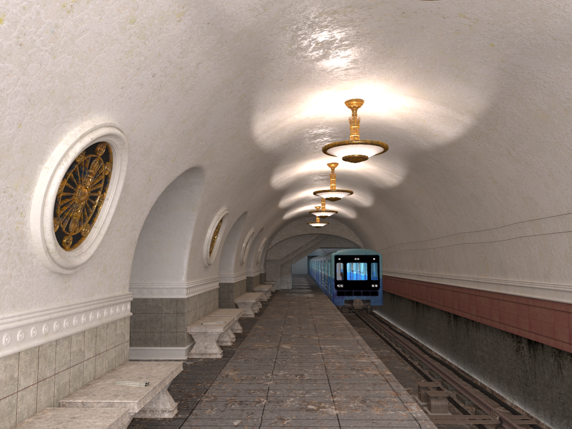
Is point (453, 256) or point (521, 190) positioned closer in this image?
point (521, 190)

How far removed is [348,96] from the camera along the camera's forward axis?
7393 millimetres

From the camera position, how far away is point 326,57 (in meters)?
5.82

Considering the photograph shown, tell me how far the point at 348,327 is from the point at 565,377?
17.3 feet

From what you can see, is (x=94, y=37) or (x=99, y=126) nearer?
(x=94, y=37)

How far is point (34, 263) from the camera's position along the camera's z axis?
3.41m

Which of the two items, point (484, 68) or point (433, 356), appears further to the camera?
point (433, 356)

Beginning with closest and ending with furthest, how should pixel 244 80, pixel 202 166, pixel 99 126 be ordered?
pixel 99 126 → pixel 244 80 → pixel 202 166

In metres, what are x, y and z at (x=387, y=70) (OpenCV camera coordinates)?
(1.31, -1.85, 6.38)

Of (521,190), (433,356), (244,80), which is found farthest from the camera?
(433,356)

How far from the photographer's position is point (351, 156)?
737 centimetres

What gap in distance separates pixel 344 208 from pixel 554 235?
1401 cm

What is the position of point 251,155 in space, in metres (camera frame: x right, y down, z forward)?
(-0.60, -1.02, 8.57)

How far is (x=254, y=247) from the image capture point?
19.9 m

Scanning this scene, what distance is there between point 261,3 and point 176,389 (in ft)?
14.8

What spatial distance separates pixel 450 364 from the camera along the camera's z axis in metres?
12.4

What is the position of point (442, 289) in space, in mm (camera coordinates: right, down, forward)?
(4077, 1947, 12937)

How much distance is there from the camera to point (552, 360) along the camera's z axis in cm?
751

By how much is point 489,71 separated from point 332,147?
241 centimetres

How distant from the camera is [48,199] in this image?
10.8ft

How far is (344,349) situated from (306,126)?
13.1ft

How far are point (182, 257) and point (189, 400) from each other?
116 inches

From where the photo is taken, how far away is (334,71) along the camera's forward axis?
248 inches
